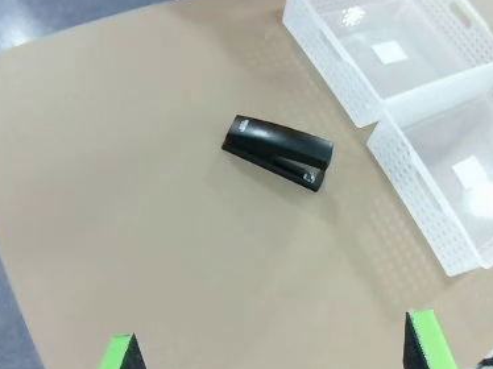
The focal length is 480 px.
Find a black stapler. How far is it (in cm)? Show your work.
Pixel: (297, 156)
Edge pixels: (232, 125), (325, 168)
Size in pixels = √((325 - 232)² + (168 - 125)²) = 102 px
Real size ≈ 10.9 cm
Distance = focal length · real size / size in pixels = 480 · 10.9 / 102 = 51.3 cm
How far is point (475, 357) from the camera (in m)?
0.486
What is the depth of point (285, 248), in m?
0.501
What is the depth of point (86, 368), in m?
0.417
